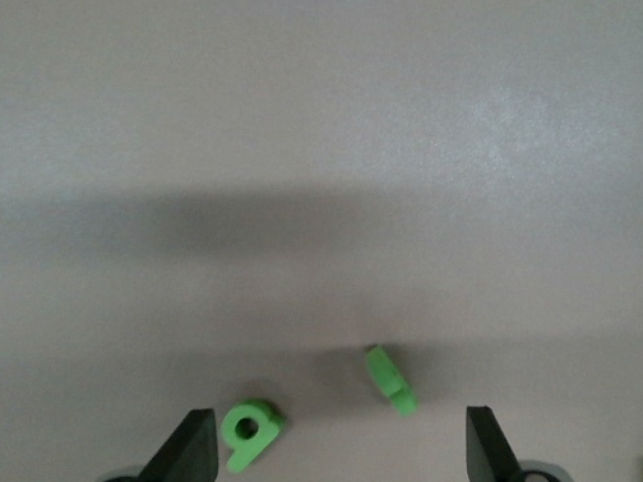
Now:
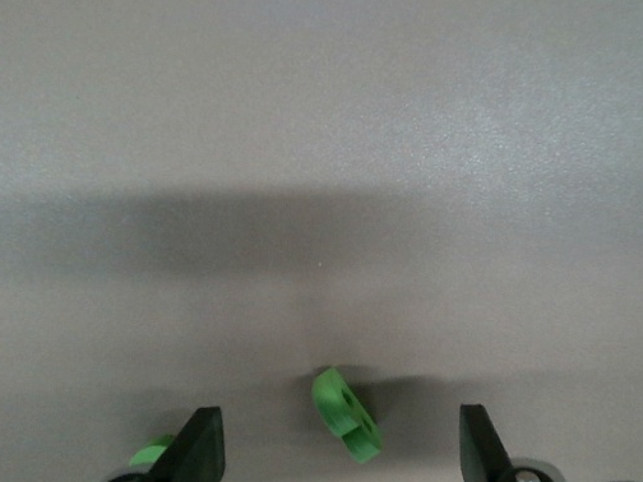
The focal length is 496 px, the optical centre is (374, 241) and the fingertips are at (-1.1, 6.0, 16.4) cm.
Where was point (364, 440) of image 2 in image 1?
[406, 397]
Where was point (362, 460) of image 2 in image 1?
[406, 413]
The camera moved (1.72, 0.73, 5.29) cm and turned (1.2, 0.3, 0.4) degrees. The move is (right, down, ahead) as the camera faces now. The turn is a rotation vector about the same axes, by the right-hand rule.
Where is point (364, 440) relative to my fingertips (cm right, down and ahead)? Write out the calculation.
Match in image 1: (406, 397)
Lens distortion: small
Corrected for the turn = (406, 397) rotated by (-1.2, -0.3, -0.4) degrees = (405, 408)
Disparity in x = 405 − 364 = 41 px
Pixels from centre = 405 − 374 = 31 px
Depth = (focal length × move right − pixels from centre × move ahead) / disparity = (496 × 1.72 − 31 × 5.29) / 41 = (853.12 − 163.99) / 41 = 689.13 / 41 = 16.8 cm
Right of the camera = (x − centre x) × depth / focal length = (364 − 374) × 16.8 / 496 = -0.3 cm
Down from the camera = (y − centre y) × depth / focal length = (440 − 241) × 16.8 / 496 = 6.7 cm
From the fingertips = (right, down, depth) − fingertips = (-0.3, 6.7, 16.8) − (-1.1, 6.0, 16.4) = (0.8, 0.7, 0.4) cm
Between the fingers? yes
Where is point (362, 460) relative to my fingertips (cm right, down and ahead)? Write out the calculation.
Match in image 1: (406, 413)
Lens distortion: small
Corrected for the turn = (406, 413) rotated by (-1.2, -0.3, -0.4) degrees = (405, 424)
Disparity in x = 405 − 362 = 43 px
Pixels from centre = 405 − 374 = 31 px
Depth = (focal length × move right − pixels from centre × move ahead) / disparity = (496 × 1.72 − 31 × 5.29) / 43 = (853.12 − 163.99) / 43 = 689.13 / 43 = 16.0 cm
Right of the camera = (x − centre x) × depth / focal length = (362 − 374) × 16.0 / 496 = -0.4 cm
Down from the camera = (y − centre y) × depth / focal length = (460 − 241) × 16.0 / 496 = 7.1 cm
From the fingertips = (right, down, depth) − fingertips = (-0.4, 7.1, 16.0) − (-1.1, 6.0, 16.4) = (0.7, 1.1, -0.4) cm
Between the fingers? maybe
